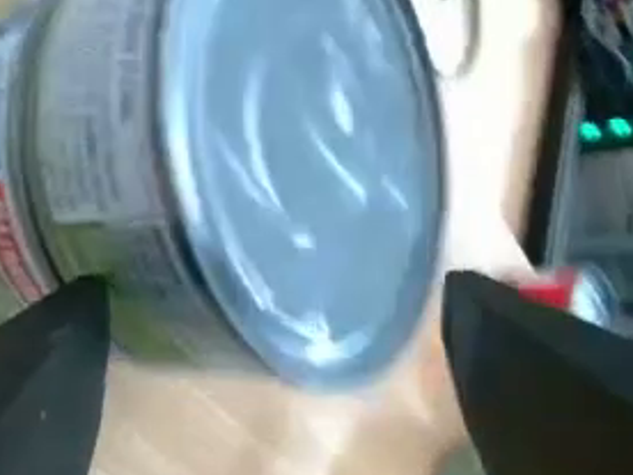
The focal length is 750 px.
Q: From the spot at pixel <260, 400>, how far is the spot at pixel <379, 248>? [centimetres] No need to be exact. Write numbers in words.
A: Nine centimetres
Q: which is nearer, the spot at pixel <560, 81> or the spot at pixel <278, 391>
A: The spot at pixel <278, 391>
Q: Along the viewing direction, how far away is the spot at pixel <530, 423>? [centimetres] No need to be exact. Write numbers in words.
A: Nine centimetres
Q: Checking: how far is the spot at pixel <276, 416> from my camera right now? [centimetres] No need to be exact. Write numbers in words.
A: Twenty-two centimetres
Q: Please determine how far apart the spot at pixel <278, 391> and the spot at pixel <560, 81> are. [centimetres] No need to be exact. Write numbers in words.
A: Forty-three centimetres
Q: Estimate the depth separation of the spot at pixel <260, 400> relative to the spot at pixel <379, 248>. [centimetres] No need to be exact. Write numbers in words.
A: Eight centimetres
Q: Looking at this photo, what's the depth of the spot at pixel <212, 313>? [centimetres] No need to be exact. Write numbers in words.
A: Ten centimetres
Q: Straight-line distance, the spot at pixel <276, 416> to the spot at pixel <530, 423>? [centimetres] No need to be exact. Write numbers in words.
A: Fourteen centimetres
